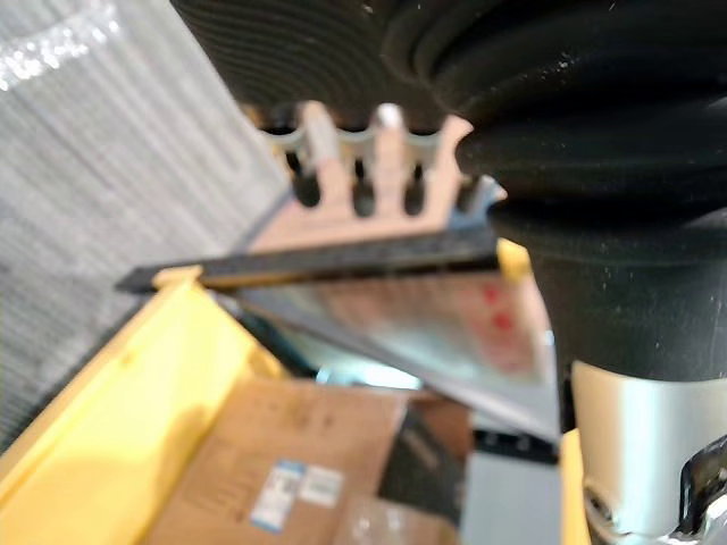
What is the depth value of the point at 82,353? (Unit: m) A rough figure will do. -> 0.49 metres
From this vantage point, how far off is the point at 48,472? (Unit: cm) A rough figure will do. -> 31 centimetres
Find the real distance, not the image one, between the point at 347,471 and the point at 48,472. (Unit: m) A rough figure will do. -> 0.28 metres
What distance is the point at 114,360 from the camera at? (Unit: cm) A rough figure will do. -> 37 centimetres
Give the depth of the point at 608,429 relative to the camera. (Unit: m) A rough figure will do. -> 0.09 metres
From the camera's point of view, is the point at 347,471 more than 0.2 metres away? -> yes
